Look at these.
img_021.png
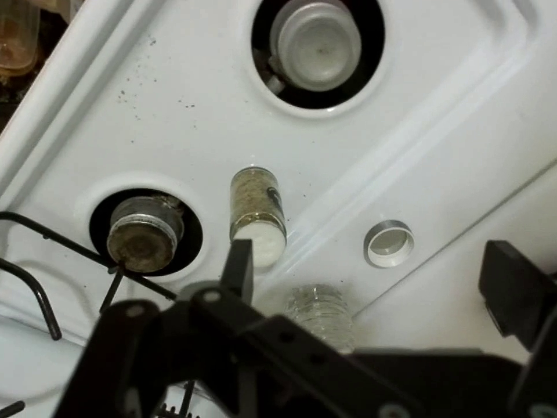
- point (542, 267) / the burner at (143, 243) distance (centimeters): 38.1
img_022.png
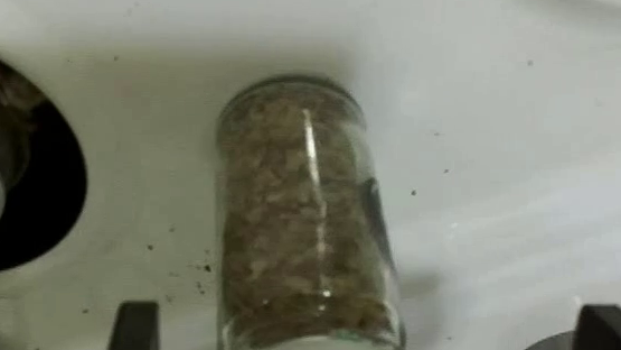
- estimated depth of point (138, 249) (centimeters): 26.5
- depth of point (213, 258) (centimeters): 27.2
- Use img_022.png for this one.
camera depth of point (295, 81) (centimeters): 22.4
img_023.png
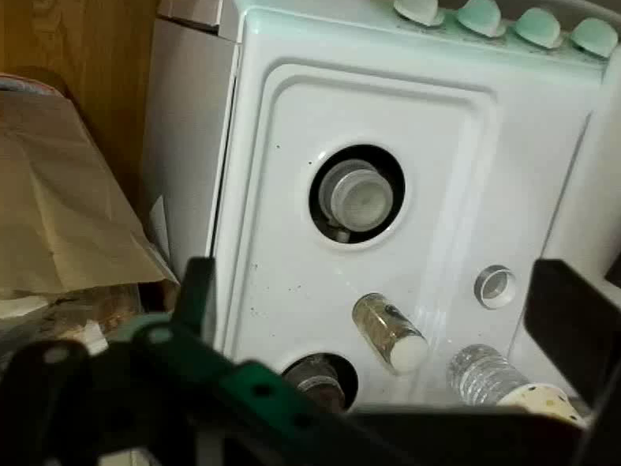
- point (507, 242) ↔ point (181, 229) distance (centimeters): 36.7
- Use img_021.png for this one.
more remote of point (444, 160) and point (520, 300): point (444, 160)
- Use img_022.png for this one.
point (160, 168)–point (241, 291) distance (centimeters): 7.5
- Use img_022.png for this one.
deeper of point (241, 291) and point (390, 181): point (390, 181)
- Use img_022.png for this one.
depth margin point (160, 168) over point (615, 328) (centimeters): 9.2
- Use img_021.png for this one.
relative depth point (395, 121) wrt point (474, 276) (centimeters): -6.1
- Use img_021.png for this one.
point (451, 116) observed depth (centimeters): 34.3
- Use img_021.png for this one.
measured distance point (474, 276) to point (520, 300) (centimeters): 31.1
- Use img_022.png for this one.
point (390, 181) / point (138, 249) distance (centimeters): 8.4
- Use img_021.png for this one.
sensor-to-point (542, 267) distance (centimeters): 41.2
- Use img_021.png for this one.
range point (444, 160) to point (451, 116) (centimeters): 3.7
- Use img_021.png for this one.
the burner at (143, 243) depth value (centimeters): 38.5
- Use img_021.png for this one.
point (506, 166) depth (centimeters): 36.3
